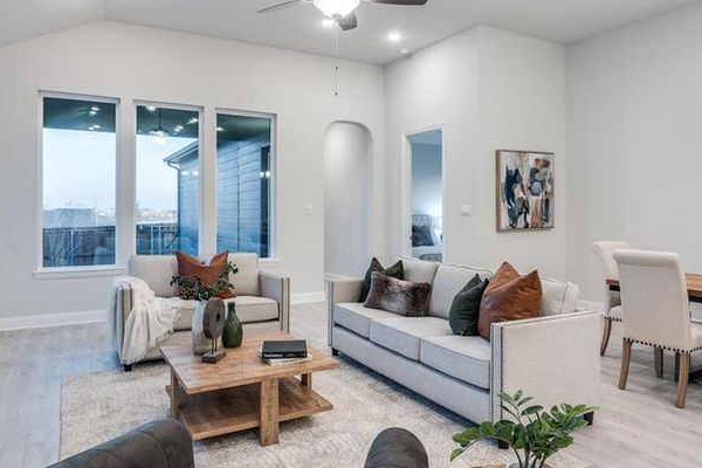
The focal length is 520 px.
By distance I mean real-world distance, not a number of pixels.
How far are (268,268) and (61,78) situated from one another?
10.7 ft

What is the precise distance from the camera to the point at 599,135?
615 cm

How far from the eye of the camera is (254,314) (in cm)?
464

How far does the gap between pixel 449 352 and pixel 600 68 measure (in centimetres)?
463

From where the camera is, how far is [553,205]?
6523 millimetres

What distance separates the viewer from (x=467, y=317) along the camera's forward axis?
11.2 ft

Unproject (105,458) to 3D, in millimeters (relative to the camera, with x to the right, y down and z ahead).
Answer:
(-610, 552, 1323)

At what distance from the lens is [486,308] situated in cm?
330

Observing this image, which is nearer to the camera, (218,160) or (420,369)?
(420,369)

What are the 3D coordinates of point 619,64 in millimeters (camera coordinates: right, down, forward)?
(3092, -1956, 5870)

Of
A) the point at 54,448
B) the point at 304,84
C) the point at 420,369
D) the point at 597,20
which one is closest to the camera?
the point at 54,448

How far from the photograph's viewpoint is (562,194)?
260 inches

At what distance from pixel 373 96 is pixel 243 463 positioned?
581cm

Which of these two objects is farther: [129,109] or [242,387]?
[129,109]

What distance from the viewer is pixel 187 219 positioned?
6393 millimetres

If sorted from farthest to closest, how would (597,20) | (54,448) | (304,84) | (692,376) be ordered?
(304,84)
(597,20)
(692,376)
(54,448)

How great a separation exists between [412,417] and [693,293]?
2.16m

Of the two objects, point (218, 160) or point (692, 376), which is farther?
point (218, 160)

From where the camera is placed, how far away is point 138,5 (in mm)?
5189

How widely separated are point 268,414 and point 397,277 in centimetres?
183

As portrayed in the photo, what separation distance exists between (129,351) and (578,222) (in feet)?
17.2

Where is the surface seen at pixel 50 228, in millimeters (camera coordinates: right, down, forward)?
(-3303, -67, 5646)

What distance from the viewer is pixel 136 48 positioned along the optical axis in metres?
5.83
